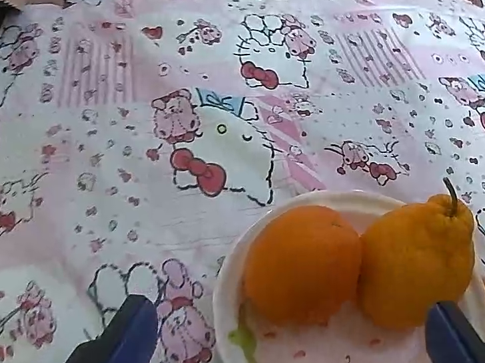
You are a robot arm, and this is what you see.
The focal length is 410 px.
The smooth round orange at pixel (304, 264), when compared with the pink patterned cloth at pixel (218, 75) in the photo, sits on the right.
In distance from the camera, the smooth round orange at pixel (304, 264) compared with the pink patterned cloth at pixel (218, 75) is closer.
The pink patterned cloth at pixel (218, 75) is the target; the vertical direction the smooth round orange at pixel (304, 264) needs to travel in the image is up.
